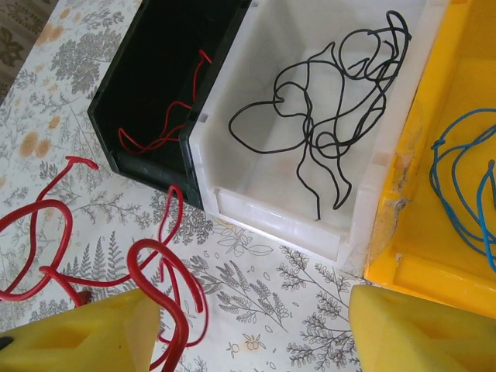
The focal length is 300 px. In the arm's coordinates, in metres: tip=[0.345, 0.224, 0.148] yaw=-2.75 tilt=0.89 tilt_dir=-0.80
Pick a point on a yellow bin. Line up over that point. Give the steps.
Yellow bin: pixel (419, 259)
Where the gripper would land: (334, 300)
Gap right in the picture ≈ 0.053 m
Gap up in the picture ≈ 0.018 m
Picture right, in the arm's axes = (cos(yaw), sin(yaw)) = (cos(-2.75), sin(-2.75)) = (-0.924, -0.382)
Picture up, in the arm's axes = (-sin(yaw), cos(yaw)) = (0.382, -0.924)
Move = gap right × picture right + gap up × picture up = 0.053 × (-0.924, -0.382) + 0.018 × (0.382, -0.924) = (-0.042, -0.037) m
Goal = tip + move = (0.345, 0.224) + (-0.042, -0.037) = (0.303, 0.187) m
Length of the move = √((-0.042)² + (-0.037)²) = 0.056 m
Already lined up (within 0.02 m)? 0.056 ≥ 0.02, so no
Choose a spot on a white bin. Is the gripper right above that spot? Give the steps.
White bin: pixel (253, 190)
Where the gripper would land: (334, 300)
Gap right in the picture ≈ -0.055 m
Gap up in the picture ≈ 0.087 m
Picture right, in the arm's axes = (cos(yaw), sin(yaw)) = (cos(-2.75), sin(-2.75)) = (-0.924, -0.382)
Picture up, in the arm's axes = (-sin(yaw), cos(yaw)) = (0.382, -0.924)
Move = gap right × picture right + gap up × picture up = -0.055 × (-0.924, -0.382) + 0.087 × (0.382, -0.924) = (0.084, -0.059) m
Goal = tip + move = (0.345, 0.224) + (0.084, -0.059) = (0.429, 0.165) m
Length of the move = √(0.084² + (-0.059)²) = 0.103 m
Lined up (within 0.02 m)? 0.103 ≥ 0.02, so no
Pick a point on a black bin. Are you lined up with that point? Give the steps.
Black bin: pixel (150, 73)
Where the gripper would land: (334, 300)
Gap right in the picture ≈ -0.139 m
Gap up in the picture ≈ 0.203 m
Picture right, in the arm's axes = (cos(yaw), sin(yaw)) = (cos(-2.75), sin(-2.75)) = (-0.924, -0.382)
Picture up, in the arm's axes = (-sin(yaw), cos(yaw)) = (0.382, -0.924)
Move = gap right × picture right + gap up × picture up = -0.139 × (-0.924, -0.382) + 0.203 × (0.382, -0.924) = (0.206, -0.134) m
Goal = tip + move = (0.345, 0.224) + (0.206, -0.134) = (0.551, 0.090) m
Length of the move = √(0.206² + (-0.134)²) = 0.246 m
Lined up (within 0.02 m)? 0.246 ≥ 0.02, so no
